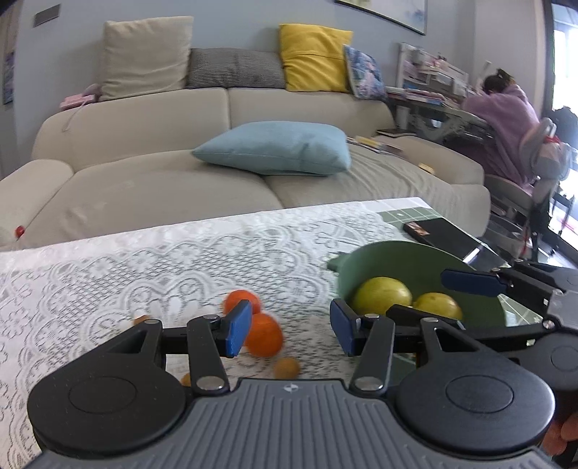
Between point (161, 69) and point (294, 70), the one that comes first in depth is point (161, 69).
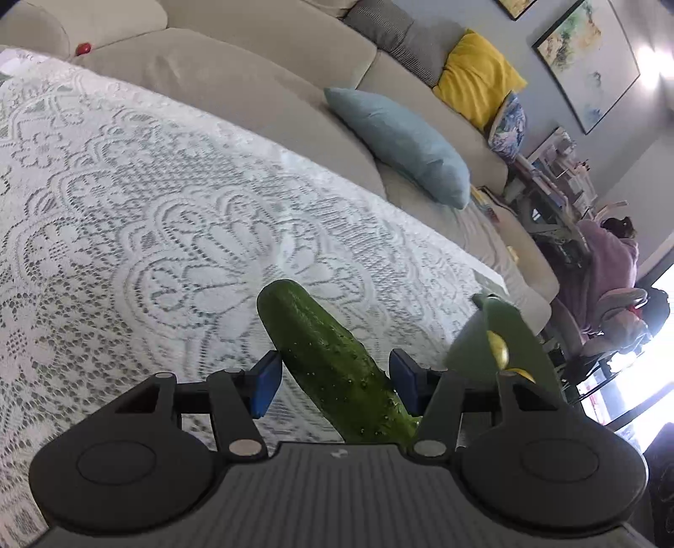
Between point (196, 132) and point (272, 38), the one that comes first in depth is point (196, 132).
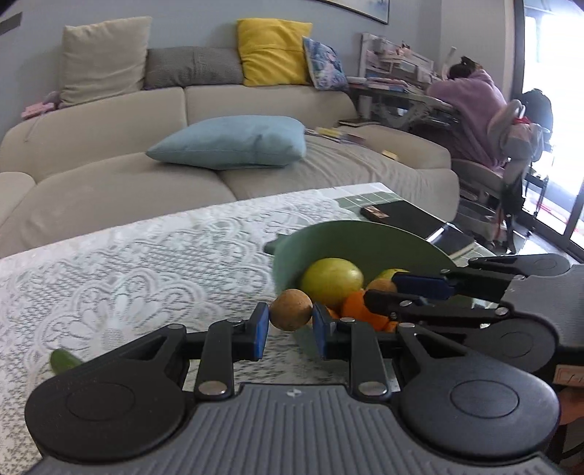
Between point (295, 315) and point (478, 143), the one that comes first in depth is point (295, 315).
